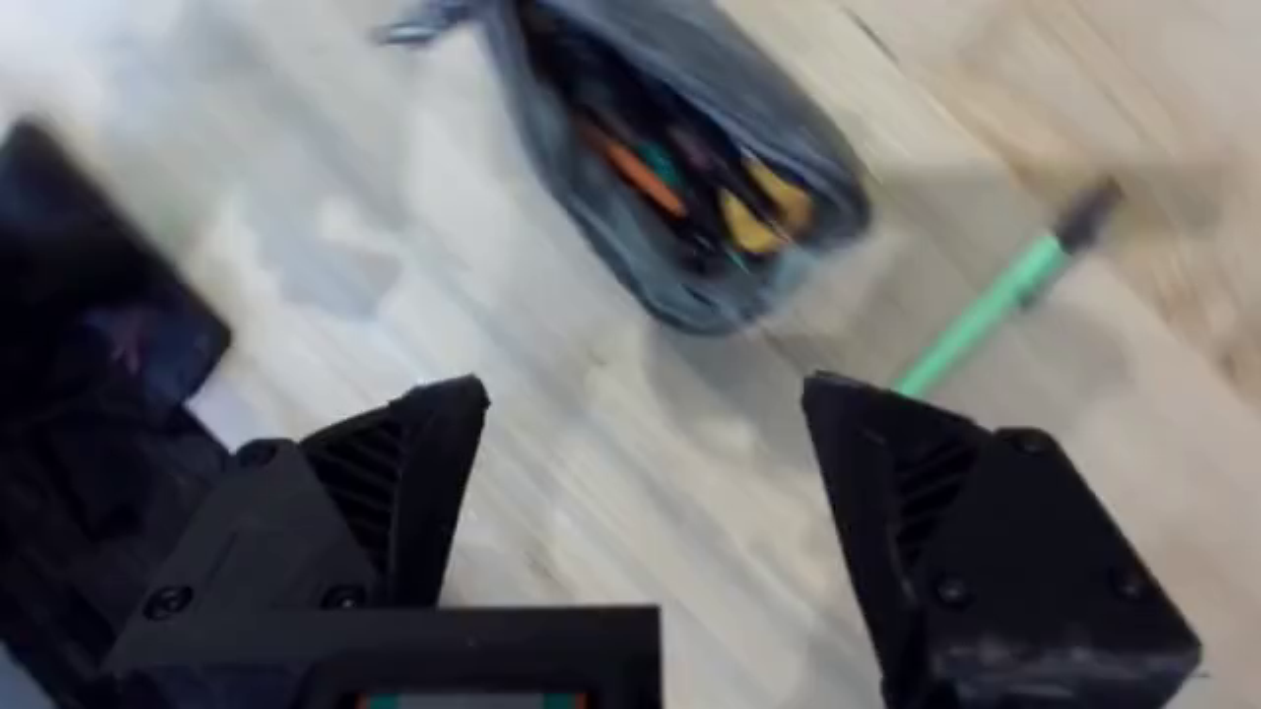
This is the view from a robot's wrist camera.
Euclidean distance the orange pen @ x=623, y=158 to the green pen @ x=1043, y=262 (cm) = 19.8
